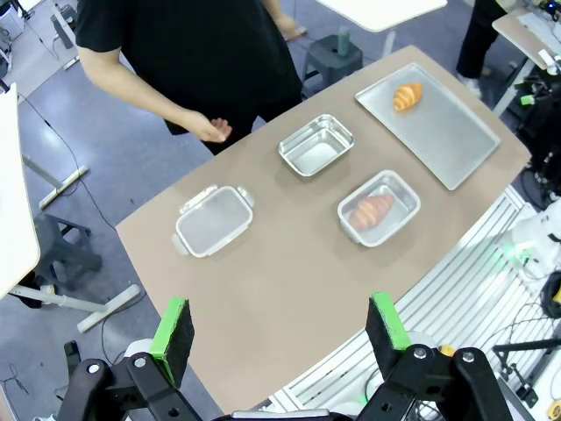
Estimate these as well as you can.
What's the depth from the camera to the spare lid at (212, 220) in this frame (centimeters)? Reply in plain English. Seen from the camera, the spare lid at (212, 220) lies at a depth of 80.0 centimeters.
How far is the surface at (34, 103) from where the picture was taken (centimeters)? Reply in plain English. The surface at (34, 103) has a depth from the camera of 230.2 centimeters.
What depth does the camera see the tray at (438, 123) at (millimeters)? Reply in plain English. The z-distance from the camera to the tray at (438, 123) is 875 millimeters.
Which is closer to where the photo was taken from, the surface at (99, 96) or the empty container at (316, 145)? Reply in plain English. For the surface at (99, 96) versus the empty container at (316, 145), closer to the camera is the empty container at (316, 145).
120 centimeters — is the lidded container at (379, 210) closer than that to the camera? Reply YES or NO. YES
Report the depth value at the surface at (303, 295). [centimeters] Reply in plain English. The distance from the camera to the surface at (303, 295) is 72.6 centimeters.
